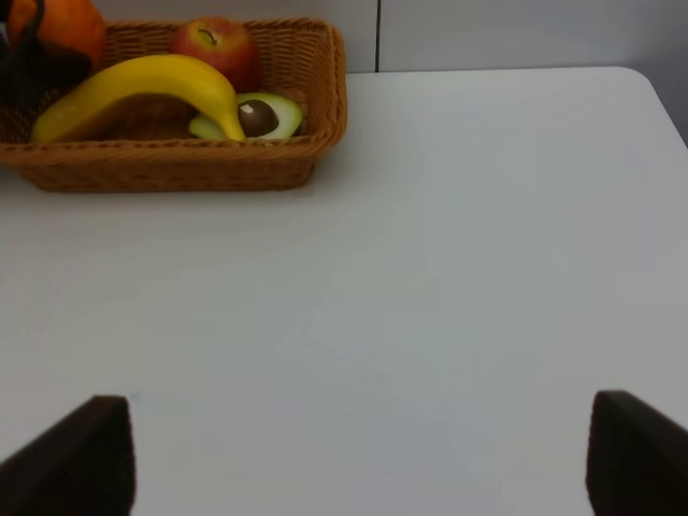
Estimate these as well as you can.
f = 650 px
Input: Estimate, in the real 3D scene, the distance from the spot at [604, 151] to the spot at [259, 160].
Output: About 29.2 centimeters.
Input: Compute the depth of the spot at [559, 205] in camera coordinates.
Output: About 50.0 centimeters.
Input: Tell me if the spot at [585, 134] is farther away than the spot at [154, 263].
Output: Yes.
Input: is the spot at [604, 151] behind the spot at [259, 160] depth-wise
Output: Yes.
Input: How far does the camera sit from the spot at [60, 180]?
Output: About 49.0 centimeters.
Input: Distance of the spot at [589, 114] from the lens?
Output: About 57.9 centimeters.
